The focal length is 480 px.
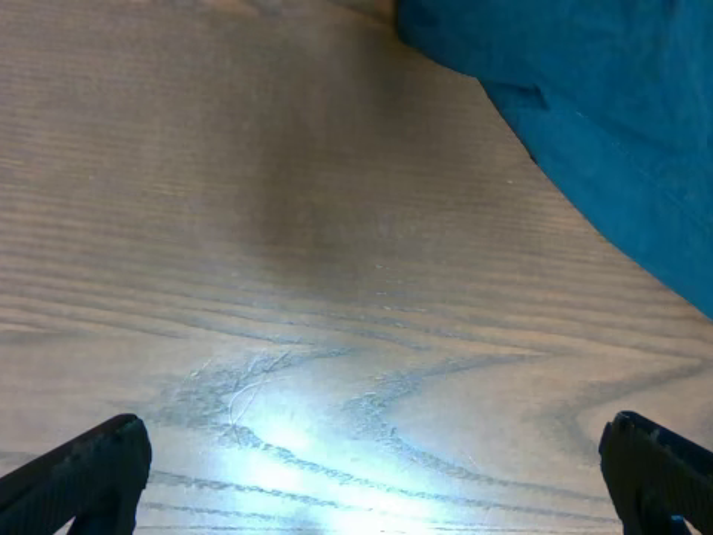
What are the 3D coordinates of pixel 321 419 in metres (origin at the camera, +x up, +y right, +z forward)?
(-0.083, -0.019, 0.263)

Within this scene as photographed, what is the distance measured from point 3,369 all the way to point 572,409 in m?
0.31

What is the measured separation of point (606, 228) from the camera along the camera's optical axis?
0.28 meters

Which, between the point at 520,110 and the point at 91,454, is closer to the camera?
the point at 91,454

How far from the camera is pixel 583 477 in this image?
0.884ft

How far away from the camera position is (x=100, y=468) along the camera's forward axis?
80 millimetres

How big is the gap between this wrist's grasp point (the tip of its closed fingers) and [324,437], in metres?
0.18

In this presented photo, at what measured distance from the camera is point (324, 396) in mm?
264

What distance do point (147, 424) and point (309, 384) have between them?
8.7 centimetres

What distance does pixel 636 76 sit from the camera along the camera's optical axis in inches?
11.06

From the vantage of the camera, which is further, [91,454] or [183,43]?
[183,43]

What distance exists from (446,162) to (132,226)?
17.4 cm

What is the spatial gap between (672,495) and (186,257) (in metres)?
0.24

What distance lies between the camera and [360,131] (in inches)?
10.64

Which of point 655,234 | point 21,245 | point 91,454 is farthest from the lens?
point 655,234

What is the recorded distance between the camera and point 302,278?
10.45 inches

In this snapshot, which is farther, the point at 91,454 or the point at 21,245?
the point at 21,245

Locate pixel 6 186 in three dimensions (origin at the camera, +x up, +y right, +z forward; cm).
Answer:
(4.2, -18.3, 25.9)

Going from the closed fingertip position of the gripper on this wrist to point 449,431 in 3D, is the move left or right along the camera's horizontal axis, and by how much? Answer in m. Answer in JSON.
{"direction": "right", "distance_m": 0.048}

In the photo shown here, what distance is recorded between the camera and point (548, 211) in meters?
0.27

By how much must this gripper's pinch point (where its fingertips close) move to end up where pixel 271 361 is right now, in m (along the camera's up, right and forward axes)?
(-0.017, -0.049, 0.168)

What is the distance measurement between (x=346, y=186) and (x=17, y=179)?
173 mm

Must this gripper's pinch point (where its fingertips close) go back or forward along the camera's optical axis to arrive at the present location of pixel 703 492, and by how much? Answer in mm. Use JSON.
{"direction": "back", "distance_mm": 29}

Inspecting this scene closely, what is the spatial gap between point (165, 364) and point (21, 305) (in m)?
0.08

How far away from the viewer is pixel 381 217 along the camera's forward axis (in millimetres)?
269

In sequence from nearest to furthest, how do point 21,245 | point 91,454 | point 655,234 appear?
point 91,454 → point 21,245 → point 655,234

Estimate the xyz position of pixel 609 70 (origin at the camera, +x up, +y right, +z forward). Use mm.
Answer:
(118, 152, 280)
